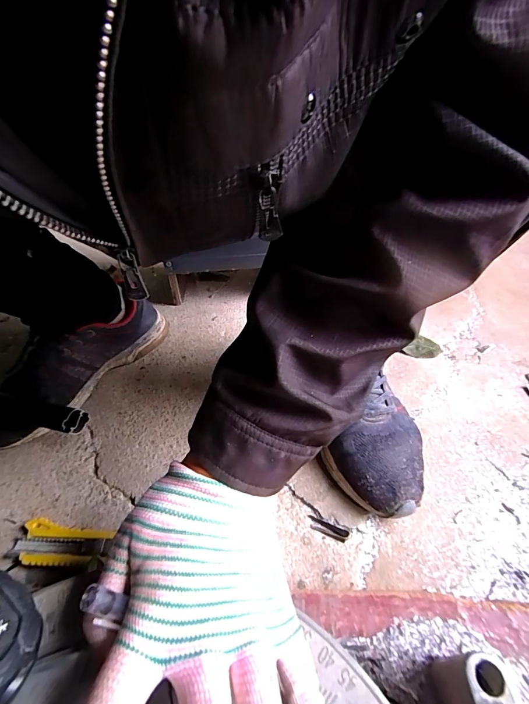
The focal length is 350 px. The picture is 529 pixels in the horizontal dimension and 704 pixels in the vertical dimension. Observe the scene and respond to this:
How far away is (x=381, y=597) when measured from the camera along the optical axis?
28.1 cm

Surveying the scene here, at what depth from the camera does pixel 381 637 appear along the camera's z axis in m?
0.265

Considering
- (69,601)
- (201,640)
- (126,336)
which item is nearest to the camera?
(201,640)

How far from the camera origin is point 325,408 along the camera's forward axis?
211mm

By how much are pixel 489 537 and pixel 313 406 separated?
10.81 inches

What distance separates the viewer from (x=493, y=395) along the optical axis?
18.43 inches

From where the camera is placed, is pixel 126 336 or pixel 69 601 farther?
pixel 126 336

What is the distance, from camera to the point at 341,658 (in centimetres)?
21.6

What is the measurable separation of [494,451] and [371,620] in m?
0.248

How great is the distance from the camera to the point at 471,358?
51.9 cm

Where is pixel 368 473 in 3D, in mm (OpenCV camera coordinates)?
(104, 122, 351)

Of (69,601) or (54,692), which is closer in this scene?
(54,692)

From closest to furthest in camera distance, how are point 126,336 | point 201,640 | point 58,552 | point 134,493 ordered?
point 201,640 → point 58,552 → point 134,493 → point 126,336

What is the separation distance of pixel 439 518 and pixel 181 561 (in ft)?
0.923

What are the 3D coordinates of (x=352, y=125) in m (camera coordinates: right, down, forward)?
(0.036, -0.094, 0.145)

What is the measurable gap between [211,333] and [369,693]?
1.535 ft

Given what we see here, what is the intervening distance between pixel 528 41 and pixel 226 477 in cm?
24.4

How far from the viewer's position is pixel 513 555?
0.328 metres

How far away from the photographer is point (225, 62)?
0.085 metres

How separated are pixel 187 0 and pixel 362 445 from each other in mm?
355

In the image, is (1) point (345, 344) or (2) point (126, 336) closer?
(1) point (345, 344)

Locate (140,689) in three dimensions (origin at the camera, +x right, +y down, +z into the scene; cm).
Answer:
(-5.7, 15.5, 16.0)

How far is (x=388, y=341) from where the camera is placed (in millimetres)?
209
